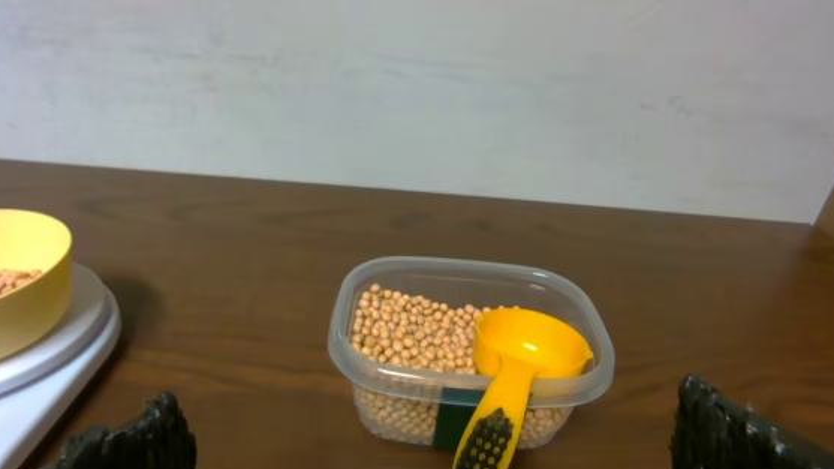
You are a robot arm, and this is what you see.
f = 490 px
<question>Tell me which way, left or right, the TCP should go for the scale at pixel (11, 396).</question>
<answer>left</answer>
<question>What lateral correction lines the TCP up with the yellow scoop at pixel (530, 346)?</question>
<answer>6.6 cm right</answer>
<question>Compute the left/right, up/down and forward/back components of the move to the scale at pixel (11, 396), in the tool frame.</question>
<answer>22.9 cm left, 10.5 cm down and 14.0 cm forward</answer>
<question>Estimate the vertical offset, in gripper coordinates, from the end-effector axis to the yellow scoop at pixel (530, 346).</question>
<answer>9.7 cm down</answer>
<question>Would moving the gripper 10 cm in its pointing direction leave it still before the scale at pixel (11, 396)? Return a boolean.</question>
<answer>true</answer>
